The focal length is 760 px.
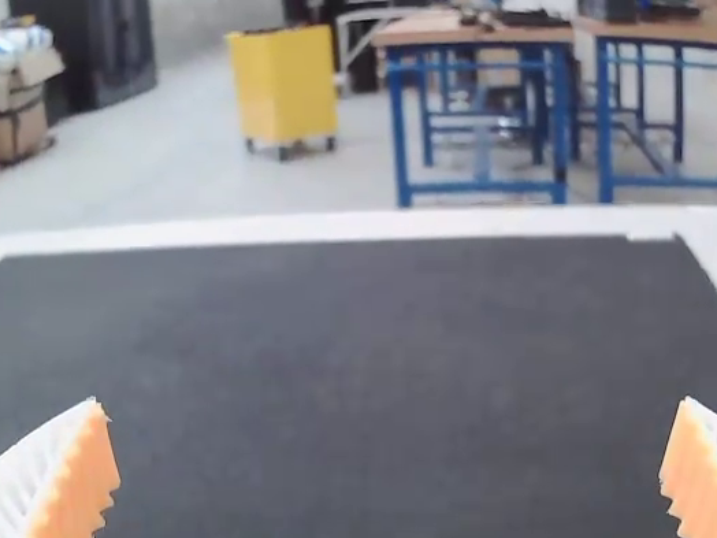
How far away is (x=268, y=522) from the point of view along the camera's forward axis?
0.468 m

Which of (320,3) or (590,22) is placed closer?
(590,22)

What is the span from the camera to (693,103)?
6.175 m

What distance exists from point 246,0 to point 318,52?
3.426m

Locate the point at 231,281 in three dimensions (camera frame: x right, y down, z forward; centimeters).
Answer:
(-15.2, 1.4, 90.0)

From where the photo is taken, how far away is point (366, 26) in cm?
721.4

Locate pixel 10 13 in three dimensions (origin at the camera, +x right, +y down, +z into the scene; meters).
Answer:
(-3.719, -2.777, 6.698)

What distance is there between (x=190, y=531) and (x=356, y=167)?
4.325m

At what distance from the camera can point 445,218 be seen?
3.488ft

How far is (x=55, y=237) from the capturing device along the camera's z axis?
1190mm

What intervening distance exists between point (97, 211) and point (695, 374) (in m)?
4.300

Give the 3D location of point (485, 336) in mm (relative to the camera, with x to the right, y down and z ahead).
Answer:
(118, 63, 701)

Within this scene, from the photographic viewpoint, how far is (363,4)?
23.388ft

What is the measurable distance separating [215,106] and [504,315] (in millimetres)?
6846

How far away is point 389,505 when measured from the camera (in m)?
0.476

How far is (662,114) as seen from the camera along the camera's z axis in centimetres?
517.6

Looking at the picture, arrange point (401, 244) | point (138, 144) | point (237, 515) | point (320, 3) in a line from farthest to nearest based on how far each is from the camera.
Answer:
1. point (320, 3)
2. point (138, 144)
3. point (401, 244)
4. point (237, 515)

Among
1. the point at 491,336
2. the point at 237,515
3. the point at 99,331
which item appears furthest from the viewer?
the point at 99,331

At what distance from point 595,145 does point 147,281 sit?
428.9 centimetres

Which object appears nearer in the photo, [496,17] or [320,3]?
[496,17]

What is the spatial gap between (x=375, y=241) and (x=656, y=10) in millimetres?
2496

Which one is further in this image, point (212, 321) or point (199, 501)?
point (212, 321)

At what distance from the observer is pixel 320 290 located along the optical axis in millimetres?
845
